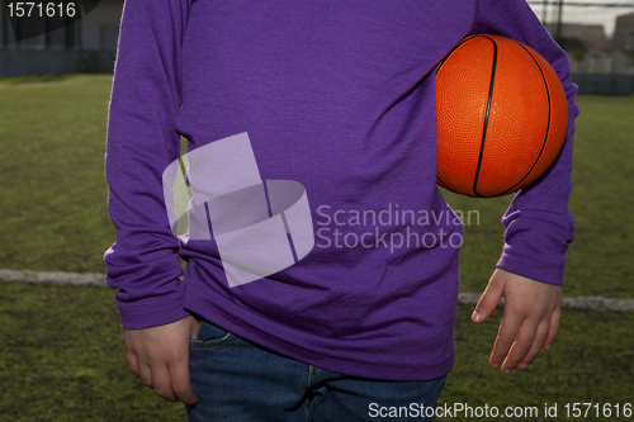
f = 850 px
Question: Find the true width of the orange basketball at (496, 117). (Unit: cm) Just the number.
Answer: 20.0

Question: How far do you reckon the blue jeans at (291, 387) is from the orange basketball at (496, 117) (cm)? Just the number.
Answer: 41.9

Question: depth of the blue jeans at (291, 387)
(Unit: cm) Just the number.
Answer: 100.0

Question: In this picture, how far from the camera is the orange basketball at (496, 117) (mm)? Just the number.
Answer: 1071

